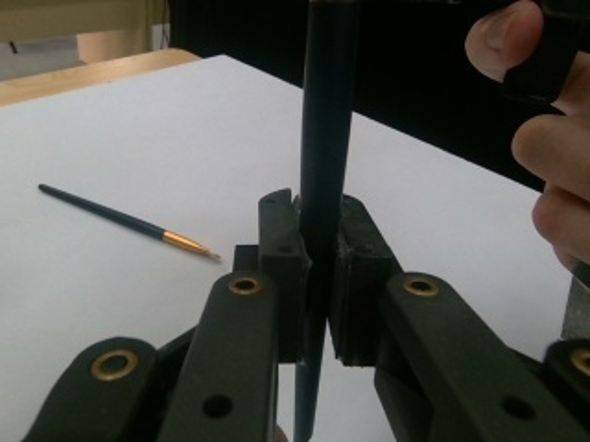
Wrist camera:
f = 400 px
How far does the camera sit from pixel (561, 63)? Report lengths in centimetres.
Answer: ~12.7 centimetres
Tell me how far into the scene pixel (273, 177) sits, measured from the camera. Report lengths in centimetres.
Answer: ~36.8 centimetres
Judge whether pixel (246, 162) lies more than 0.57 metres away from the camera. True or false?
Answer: false
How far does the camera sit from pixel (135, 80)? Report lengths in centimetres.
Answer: ~46.9 centimetres
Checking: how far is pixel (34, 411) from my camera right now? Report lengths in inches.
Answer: ~7.0 inches
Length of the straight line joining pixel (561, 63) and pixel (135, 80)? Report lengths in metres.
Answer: ~0.454 metres
